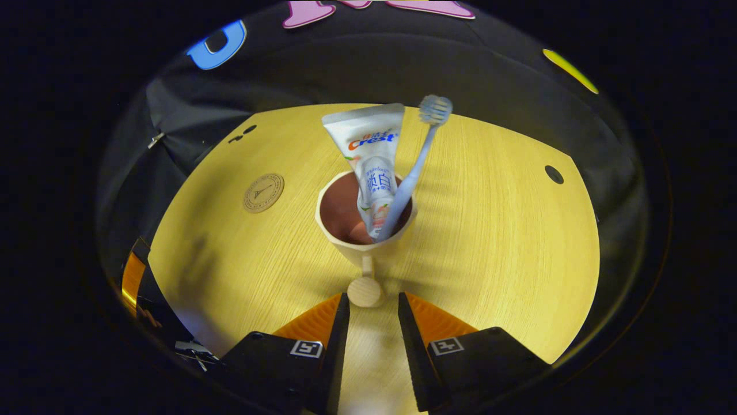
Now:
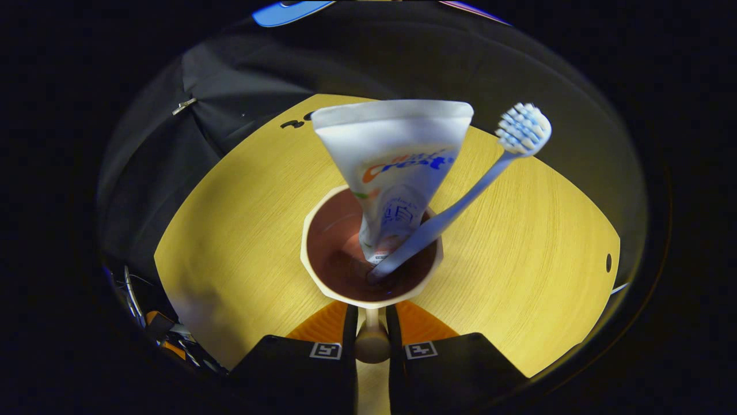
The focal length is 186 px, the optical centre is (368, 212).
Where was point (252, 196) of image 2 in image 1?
[211, 187]
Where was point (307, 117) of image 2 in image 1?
[246, 131]
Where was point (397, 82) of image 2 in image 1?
[294, 90]
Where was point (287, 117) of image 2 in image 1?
[233, 134]
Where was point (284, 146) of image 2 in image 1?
[230, 153]
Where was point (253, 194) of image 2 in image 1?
[211, 185]
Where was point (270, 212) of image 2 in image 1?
[220, 190]
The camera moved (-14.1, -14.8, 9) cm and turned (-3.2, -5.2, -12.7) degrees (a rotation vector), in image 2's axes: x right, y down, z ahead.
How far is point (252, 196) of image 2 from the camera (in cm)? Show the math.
Same point in image 1: (211, 187)
Lens distortion: too large to triangulate
Depth ≈ 28.4 cm
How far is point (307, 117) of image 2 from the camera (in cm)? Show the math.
Same point in image 1: (246, 131)
Lens distortion: too large to triangulate
Depth ≈ 39.8 cm
